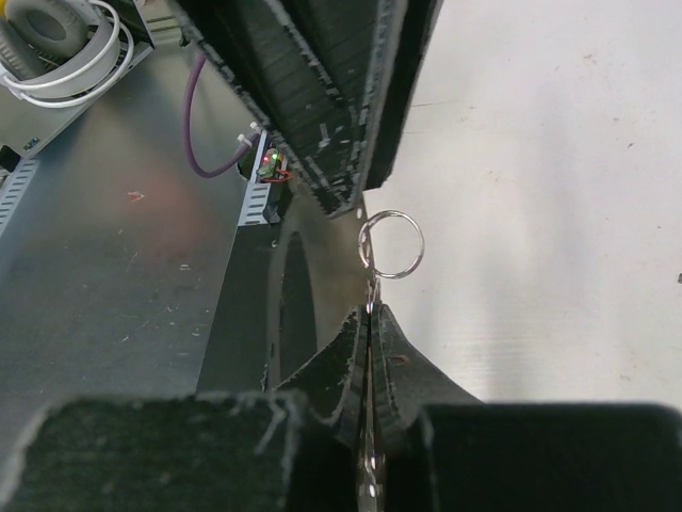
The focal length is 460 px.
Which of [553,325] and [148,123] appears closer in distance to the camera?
[553,325]

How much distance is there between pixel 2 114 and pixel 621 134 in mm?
822

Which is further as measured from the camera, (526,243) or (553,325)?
(526,243)

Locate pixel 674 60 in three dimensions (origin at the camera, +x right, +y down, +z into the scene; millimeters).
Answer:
(350, -206, 456)

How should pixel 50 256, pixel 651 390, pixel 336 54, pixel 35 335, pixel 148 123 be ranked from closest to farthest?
pixel 336 54
pixel 651 390
pixel 35 335
pixel 50 256
pixel 148 123

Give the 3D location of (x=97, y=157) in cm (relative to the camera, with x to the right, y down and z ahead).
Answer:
(-32.1, -13.1, 63.3)

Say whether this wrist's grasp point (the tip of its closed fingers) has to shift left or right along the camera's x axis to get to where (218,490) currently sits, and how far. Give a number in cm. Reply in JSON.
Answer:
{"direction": "left", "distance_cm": 1.8}

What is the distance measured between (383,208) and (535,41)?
283 millimetres

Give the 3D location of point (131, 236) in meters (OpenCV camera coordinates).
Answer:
(-0.238, -0.022, 0.542)

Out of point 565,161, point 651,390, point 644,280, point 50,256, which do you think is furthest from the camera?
point 50,256

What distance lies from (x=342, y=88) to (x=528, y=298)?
30.9 centimetres

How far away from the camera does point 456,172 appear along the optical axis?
0.460 m

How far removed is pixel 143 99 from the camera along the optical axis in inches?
26.47

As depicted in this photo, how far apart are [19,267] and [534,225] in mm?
578

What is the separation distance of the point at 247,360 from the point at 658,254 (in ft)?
1.202

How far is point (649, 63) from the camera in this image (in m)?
0.463

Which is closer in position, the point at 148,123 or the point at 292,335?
the point at 292,335

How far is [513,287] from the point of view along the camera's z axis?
385mm

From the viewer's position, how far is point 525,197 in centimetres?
42.5

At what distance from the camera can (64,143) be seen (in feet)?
2.196

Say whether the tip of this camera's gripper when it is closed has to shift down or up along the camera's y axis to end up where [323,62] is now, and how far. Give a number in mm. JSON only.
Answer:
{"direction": "up", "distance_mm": 70}

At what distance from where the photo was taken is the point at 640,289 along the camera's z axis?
354 mm

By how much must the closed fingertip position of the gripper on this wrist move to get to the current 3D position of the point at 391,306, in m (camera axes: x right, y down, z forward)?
(0.036, 0.026, 0.259)

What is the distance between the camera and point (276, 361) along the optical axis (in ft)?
1.356

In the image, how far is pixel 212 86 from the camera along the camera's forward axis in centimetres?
64.5

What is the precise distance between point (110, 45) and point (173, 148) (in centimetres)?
18.5

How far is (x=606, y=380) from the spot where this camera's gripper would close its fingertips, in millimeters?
272
